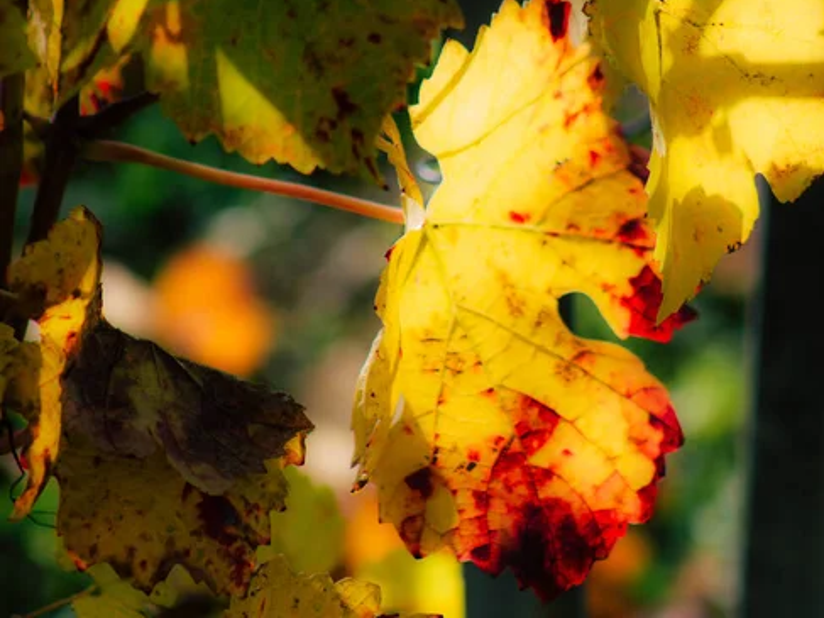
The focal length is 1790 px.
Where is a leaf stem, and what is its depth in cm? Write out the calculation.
Location: (237, 178)
Edges: (85, 144), (403, 215)
Apparent size = sqrt((403 - 85)^2 + (215 - 144)^2) = 326 px
Real size ≈ 6.7 cm
Depth = focal length * real size / apparent size = 1790 * 6.7 / 326 = 36.8 cm
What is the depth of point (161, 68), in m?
0.319
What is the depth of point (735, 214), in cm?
34.4
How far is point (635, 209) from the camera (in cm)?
36.5
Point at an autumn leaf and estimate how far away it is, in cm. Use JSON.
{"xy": [496, 322], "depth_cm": 36.7}
